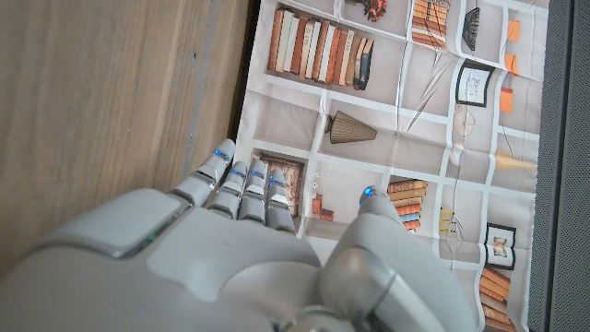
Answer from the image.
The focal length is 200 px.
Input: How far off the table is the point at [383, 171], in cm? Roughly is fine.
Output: Approximately 40 cm
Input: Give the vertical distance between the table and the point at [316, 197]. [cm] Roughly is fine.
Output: Approximately 24 cm
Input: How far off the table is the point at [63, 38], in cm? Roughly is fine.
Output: Approximately 0 cm
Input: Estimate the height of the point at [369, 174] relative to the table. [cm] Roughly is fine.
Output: Approximately 37 cm
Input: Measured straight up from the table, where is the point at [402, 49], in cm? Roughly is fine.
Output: Approximately 40 cm
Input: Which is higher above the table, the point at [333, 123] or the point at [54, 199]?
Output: The point at [333, 123]
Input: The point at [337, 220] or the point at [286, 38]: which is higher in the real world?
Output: The point at [337, 220]
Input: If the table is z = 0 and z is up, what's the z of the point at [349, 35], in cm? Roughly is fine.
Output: Approximately 25 cm
